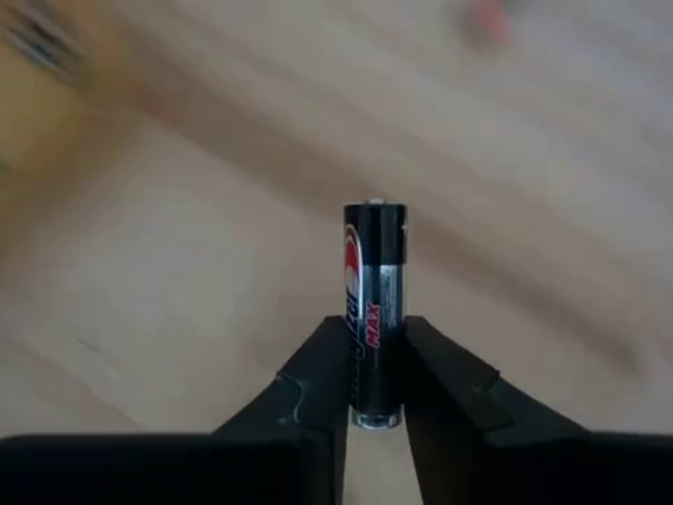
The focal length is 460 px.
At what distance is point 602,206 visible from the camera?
0.20 metres

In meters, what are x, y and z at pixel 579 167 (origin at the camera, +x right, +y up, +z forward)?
(0.106, 0.037, 0.200)

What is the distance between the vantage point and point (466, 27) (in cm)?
20.8

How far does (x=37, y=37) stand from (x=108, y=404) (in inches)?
6.55

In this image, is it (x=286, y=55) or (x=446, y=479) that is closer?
(x=446, y=479)

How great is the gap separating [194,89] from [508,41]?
143 millimetres

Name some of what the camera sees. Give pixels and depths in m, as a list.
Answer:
- black battery (376, 312): 0.094 m

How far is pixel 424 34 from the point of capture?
8.14 inches

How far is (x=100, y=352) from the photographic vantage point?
186 millimetres

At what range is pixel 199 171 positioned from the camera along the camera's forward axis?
0.20 m

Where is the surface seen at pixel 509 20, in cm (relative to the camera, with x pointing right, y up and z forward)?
(7.9, 10.6, 20.8)

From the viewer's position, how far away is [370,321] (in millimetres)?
95

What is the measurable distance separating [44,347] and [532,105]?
9.22 inches

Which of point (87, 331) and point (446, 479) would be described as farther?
point (87, 331)

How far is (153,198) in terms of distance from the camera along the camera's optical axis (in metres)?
0.20

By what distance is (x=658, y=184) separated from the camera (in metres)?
0.20

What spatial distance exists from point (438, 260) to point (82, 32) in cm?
18.9
